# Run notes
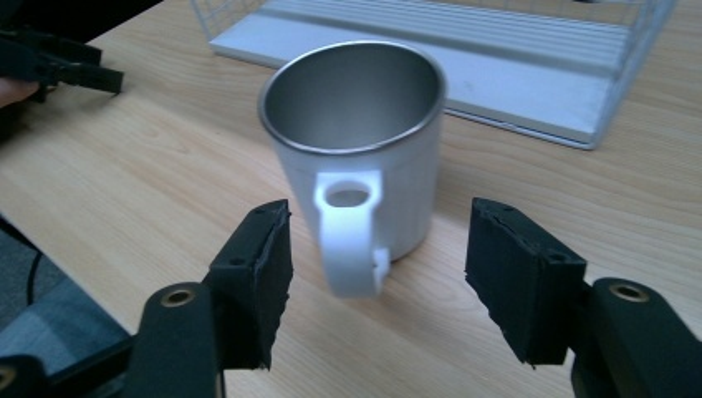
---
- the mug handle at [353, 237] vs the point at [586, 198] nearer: the mug handle at [353, 237]
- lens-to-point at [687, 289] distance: 7 inches
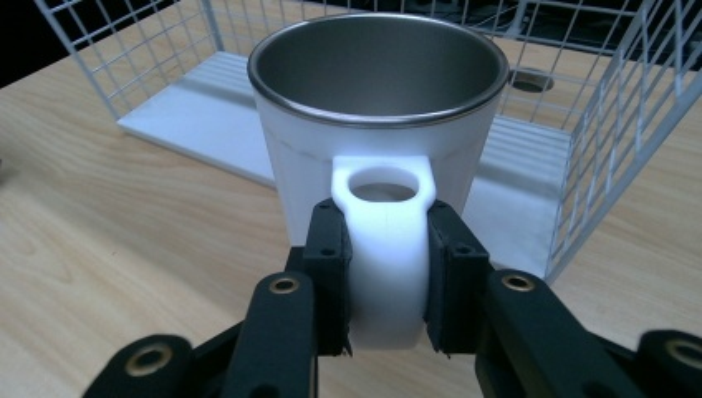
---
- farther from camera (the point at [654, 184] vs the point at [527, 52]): the point at [527, 52]
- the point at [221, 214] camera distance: 11 inches
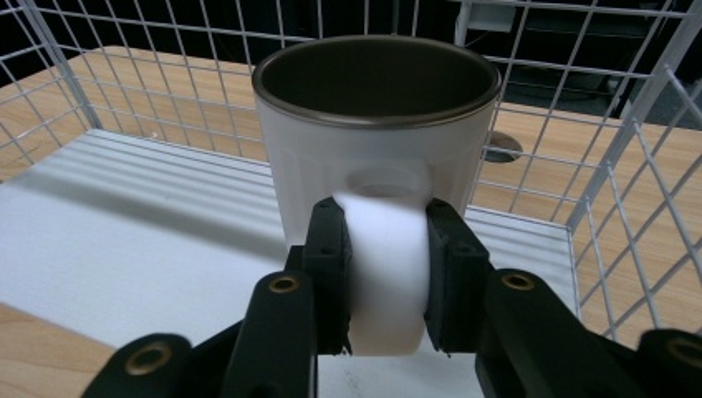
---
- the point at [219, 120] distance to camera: 14 inches
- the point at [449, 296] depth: 3 inches
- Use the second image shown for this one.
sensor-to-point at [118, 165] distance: 13 inches
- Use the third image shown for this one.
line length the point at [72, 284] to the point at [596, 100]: 77 inches
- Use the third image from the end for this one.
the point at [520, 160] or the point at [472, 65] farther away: the point at [472, 65]
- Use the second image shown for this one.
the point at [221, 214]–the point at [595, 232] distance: 11 inches
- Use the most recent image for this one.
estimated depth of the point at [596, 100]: 63 inches
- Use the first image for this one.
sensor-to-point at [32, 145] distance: 14 inches
